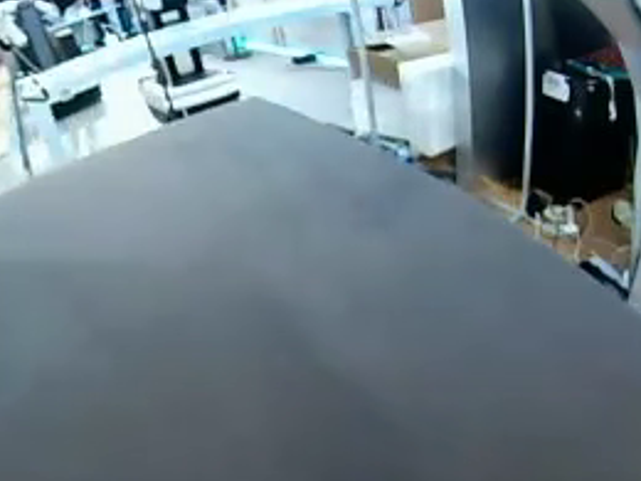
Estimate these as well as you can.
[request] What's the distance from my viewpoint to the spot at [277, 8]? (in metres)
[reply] 2.49 metres
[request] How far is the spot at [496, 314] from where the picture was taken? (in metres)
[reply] 0.49 metres
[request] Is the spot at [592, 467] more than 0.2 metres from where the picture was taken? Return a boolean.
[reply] true
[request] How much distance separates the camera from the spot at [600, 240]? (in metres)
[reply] 1.96 metres
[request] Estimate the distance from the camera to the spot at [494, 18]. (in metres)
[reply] 1.91 metres
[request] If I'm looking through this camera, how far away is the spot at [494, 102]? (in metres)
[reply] 2.10 metres
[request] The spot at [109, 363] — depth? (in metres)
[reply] 0.47 metres
